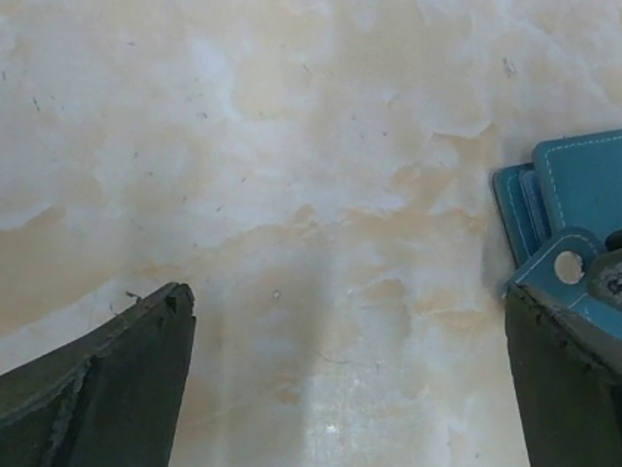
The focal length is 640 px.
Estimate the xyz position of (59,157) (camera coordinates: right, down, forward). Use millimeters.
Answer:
(-67, -21, 175)

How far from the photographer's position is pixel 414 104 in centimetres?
21.7

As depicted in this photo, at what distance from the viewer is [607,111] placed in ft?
0.813

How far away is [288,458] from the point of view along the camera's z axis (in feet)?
0.603

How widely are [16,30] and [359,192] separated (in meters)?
0.108

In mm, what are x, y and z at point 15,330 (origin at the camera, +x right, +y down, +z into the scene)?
(-74, 24, 165)

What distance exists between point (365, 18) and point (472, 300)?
0.336 ft

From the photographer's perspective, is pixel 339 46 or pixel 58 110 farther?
pixel 339 46

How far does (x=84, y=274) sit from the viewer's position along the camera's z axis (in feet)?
0.566

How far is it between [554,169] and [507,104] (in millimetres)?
36

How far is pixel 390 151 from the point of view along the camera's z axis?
210mm

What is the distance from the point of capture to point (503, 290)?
218mm

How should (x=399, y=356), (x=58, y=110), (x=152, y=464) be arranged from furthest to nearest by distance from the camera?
1. (x=399, y=356)
2. (x=58, y=110)
3. (x=152, y=464)

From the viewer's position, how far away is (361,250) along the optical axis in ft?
0.661

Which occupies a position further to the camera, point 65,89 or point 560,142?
point 560,142

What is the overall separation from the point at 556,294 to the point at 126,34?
15.7 cm

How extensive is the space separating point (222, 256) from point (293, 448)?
0.059 metres

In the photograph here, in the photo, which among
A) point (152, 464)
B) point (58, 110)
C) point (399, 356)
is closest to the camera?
point (152, 464)

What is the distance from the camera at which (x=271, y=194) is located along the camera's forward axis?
194mm

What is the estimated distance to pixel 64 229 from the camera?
0.172 meters

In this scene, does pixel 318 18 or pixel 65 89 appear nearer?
pixel 65 89

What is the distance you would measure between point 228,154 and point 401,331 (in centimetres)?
7.7

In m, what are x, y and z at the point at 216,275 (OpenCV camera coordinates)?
(-0.027, 0.012, 0.185)
